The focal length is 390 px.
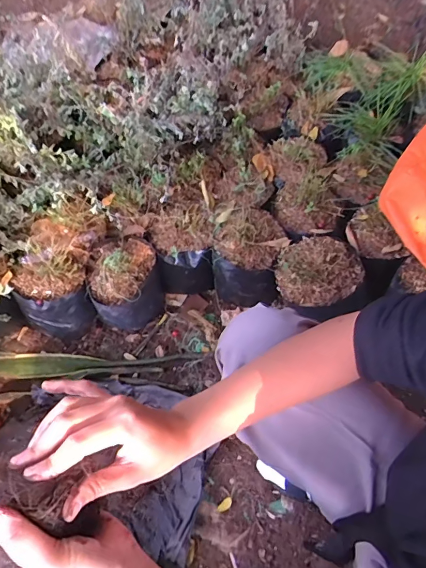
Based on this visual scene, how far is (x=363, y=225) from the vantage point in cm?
75.4

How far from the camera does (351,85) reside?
2.968 ft

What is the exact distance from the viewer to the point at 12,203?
2.576 feet

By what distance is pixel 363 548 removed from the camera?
0.405 m

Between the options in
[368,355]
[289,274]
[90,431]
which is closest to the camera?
[90,431]

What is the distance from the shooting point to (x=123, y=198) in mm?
819

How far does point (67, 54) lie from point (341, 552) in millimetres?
1063

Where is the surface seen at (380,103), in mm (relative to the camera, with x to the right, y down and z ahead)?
(375, -403, 881)

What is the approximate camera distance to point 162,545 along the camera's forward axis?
0.656 m

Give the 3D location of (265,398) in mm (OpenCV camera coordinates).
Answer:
(49, 106, 367)

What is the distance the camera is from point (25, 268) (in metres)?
0.754

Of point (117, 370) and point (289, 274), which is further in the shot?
point (117, 370)

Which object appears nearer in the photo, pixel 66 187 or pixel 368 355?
pixel 368 355

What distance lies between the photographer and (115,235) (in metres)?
0.817

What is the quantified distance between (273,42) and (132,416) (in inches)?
37.84

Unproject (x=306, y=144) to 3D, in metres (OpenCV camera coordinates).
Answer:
(0.207, -0.310, 0.875)

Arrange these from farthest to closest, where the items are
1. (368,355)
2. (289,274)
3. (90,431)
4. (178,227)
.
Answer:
(178,227) → (289,274) → (368,355) → (90,431)

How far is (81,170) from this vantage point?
820mm

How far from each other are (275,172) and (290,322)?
0.526m

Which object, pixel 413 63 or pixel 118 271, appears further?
pixel 413 63

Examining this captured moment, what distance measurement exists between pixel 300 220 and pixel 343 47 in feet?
1.536

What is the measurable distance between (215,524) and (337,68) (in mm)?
994

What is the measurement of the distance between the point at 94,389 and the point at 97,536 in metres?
0.111
